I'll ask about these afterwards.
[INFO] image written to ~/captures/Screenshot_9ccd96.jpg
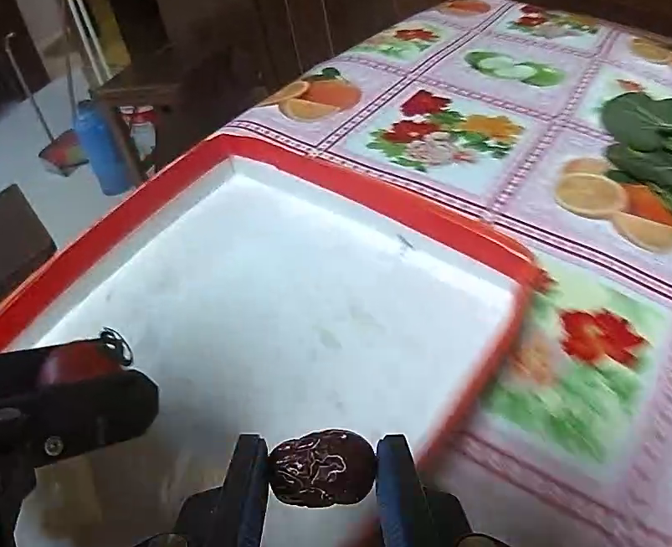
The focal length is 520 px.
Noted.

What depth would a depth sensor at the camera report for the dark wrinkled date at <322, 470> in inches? Approximately 4.3 inches.
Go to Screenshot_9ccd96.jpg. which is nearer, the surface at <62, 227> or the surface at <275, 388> It's the surface at <275, 388>.
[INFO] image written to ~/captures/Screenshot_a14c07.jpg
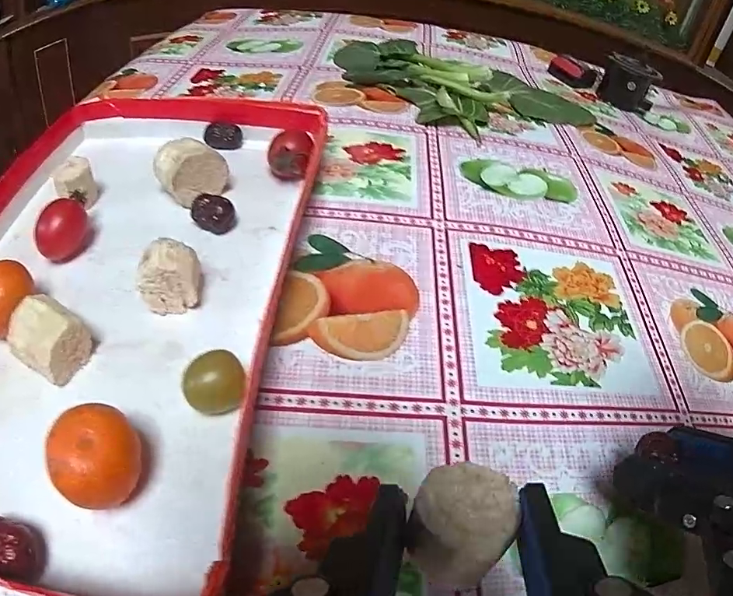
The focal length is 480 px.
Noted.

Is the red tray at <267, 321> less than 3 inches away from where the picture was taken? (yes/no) No
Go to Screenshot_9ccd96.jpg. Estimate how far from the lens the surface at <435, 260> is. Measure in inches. I'd say 9.6 inches.
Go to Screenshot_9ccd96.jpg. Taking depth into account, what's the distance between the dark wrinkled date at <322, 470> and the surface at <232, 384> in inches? roughly 4.3 inches
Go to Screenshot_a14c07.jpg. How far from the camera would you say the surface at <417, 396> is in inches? The camera is 7.5 inches from the surface at <417, 396>.
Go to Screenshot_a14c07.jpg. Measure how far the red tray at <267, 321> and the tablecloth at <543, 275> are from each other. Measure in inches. I get 6.1 inches.
